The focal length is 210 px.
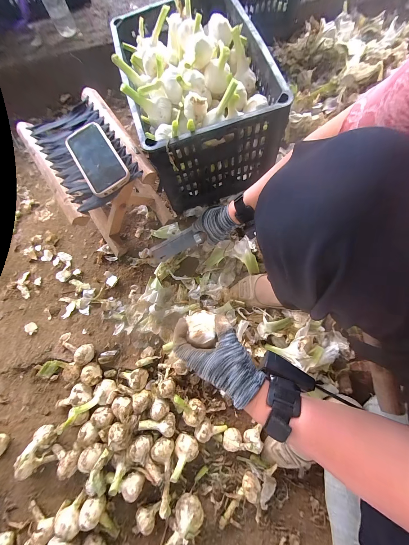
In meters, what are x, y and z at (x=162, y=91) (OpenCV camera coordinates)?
(-0.083, -0.360, 0.417)

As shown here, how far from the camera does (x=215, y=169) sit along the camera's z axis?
0.505 meters

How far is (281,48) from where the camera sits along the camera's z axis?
26.23 inches

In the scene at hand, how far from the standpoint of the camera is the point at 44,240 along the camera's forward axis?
0.608 metres

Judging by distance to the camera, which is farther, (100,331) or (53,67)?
(53,67)

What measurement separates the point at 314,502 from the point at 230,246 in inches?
23.52

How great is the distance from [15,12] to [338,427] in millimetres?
1378

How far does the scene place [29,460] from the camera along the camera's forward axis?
443mm

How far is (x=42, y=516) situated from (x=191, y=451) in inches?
13.37

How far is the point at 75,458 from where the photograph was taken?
1.445ft

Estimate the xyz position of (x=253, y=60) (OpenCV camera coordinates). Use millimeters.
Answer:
(109, -469, 464)

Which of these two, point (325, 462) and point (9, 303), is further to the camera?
point (9, 303)

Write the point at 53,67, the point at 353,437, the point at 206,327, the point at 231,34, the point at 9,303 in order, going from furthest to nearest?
the point at 53,67 → the point at 9,303 → the point at 231,34 → the point at 206,327 → the point at 353,437

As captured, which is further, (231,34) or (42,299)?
(42,299)

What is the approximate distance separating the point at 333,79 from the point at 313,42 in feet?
0.473

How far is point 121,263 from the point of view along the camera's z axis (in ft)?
1.920

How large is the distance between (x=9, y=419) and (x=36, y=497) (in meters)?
0.178

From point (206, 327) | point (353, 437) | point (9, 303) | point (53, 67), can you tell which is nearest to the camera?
point (353, 437)

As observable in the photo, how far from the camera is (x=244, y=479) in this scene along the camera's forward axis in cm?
45.1

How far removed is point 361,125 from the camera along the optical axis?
236mm

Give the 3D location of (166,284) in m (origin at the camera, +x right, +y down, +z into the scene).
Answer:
(-0.100, 0.032, 0.551)

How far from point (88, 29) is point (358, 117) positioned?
951mm

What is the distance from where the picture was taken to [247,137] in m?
0.436
